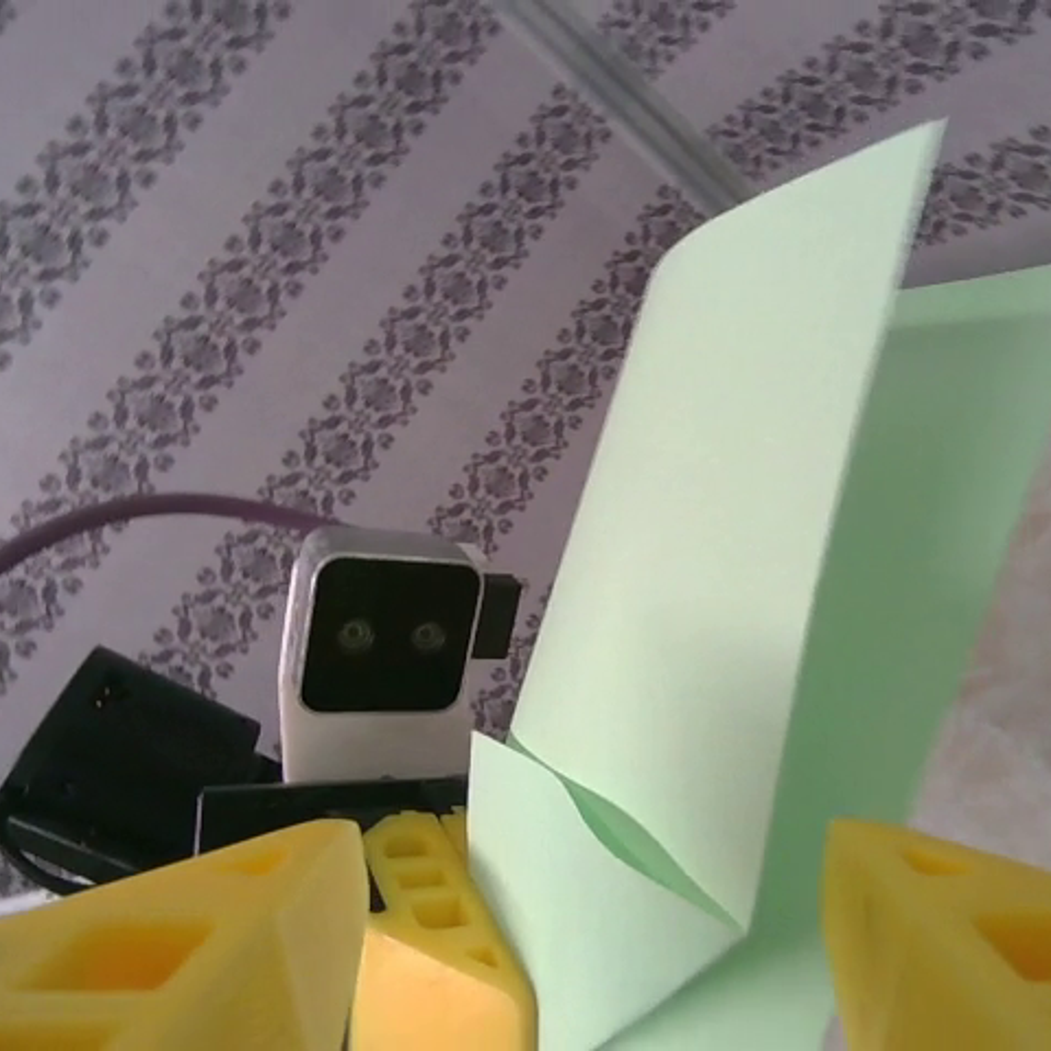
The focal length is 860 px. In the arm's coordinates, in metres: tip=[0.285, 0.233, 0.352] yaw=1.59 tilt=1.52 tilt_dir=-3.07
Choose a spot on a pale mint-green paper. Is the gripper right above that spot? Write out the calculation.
Pale mint-green paper: pixel (728, 695)
Going straight down, the gripper lands at: (717, 938)
Offset right in the image ≈ 0.015 m
Offset up in the image ≈ 0.023 m
Image right, in the arm's axes = (cos(yaw), sin(yaw)) = (cos(1.59), sin(1.59)) = (-0.019, 1.000)
Image up, in the arm's axes = (-sin(yaw), cos(yaw)) = (-1.000, -0.019)
Move = offset right × image right + offset up × image up = 0.015 × (-0.019, 1.000) + 0.023 × (-1.000, -0.019) = (-0.023, 0.015) m
Target = tip + move = (0.285, 0.233) + (-0.023, 0.015) = (0.262, 0.248) m
Distance to move = √((-0.023)² + 0.015²) = 0.027 m
Lined up (within 0.02 m)? 0.027 ≥ 0.02, so no
